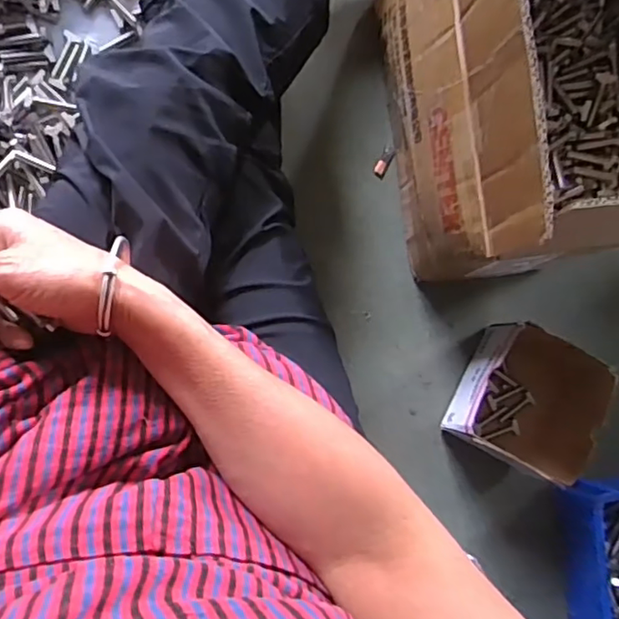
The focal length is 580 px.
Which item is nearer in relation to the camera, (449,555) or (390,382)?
(449,555)

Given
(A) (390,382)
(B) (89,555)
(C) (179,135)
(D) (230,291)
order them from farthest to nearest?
(A) (390,382)
(D) (230,291)
(C) (179,135)
(B) (89,555)

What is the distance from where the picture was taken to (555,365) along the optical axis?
2.328 feet

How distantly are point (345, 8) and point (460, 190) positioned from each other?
0.30m

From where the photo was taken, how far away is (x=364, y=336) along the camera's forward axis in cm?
71.9

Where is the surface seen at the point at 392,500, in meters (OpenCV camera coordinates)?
(0.046, 0.108, 0.327)

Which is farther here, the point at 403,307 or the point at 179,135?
the point at 403,307

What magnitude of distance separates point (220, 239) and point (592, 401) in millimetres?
480

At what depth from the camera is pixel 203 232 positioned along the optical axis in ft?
1.46

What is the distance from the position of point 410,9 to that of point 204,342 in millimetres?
476

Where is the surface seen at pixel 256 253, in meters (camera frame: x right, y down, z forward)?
(-0.044, -0.045, 0.478)

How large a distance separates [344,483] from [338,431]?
0.101 ft

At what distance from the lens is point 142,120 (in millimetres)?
404

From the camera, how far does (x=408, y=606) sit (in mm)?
289

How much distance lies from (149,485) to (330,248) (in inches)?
18.03

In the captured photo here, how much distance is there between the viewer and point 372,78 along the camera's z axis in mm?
722

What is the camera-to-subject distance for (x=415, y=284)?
0.73 metres

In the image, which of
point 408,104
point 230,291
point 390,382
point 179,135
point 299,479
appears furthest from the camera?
point 390,382

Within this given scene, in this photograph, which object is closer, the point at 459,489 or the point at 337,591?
the point at 337,591

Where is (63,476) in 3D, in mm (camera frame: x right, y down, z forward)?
(-139, 95, 317)

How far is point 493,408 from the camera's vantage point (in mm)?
739

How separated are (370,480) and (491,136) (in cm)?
34.3

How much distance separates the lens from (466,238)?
0.59 meters
